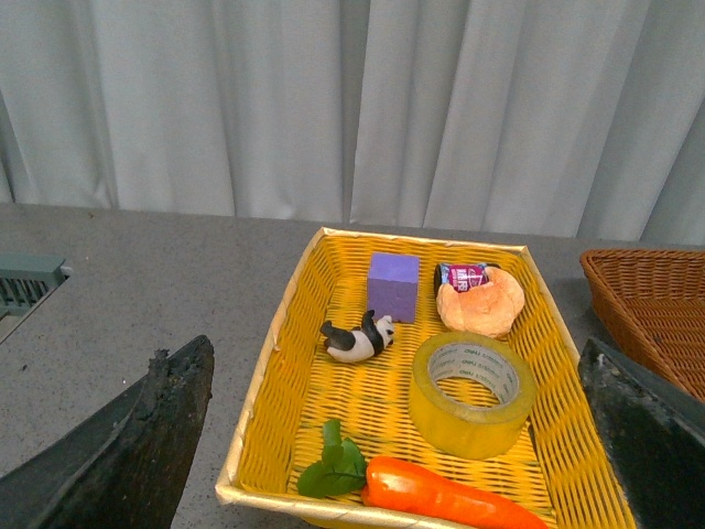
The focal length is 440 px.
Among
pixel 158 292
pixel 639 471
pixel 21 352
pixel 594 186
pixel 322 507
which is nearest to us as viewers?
pixel 639 471

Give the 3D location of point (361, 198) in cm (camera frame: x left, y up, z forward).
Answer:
(-1.6, 11.5, 70.2)

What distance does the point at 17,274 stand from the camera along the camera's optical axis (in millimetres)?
575

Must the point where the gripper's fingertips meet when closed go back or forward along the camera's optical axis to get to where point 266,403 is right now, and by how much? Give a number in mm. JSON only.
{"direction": "forward", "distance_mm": 248}

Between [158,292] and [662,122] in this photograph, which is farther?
[662,122]

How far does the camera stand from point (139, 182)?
28.14 inches

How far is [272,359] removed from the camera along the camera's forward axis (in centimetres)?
38.2

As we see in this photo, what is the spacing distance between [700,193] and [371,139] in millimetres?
539

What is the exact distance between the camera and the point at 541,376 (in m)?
0.43

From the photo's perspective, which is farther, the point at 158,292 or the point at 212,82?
the point at 212,82

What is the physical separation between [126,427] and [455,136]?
63.2 cm

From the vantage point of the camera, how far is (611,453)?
0.09 meters

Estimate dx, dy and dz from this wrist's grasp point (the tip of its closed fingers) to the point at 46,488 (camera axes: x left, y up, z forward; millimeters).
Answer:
(51, -11, -43)

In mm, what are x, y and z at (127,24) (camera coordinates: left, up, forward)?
(304, 333, 589)

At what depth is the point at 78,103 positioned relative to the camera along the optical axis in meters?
0.66

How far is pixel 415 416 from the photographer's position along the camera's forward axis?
392 millimetres

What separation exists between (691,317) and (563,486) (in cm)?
34.0

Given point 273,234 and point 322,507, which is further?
point 273,234

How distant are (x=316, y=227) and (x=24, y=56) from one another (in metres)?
0.48

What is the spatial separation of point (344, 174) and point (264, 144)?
0.13 metres

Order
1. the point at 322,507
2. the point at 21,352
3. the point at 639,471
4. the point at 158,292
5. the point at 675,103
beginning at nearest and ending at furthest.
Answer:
the point at 639,471 < the point at 322,507 < the point at 21,352 < the point at 158,292 < the point at 675,103

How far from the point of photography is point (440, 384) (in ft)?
1.46

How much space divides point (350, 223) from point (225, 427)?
418mm

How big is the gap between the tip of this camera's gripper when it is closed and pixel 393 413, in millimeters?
333

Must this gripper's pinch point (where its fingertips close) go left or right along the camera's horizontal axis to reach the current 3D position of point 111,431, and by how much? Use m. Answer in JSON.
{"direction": "left", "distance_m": 0.048}

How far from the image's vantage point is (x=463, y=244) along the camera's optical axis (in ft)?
1.90

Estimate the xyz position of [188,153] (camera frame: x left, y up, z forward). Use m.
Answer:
(0.253, 0.183, 0.682)
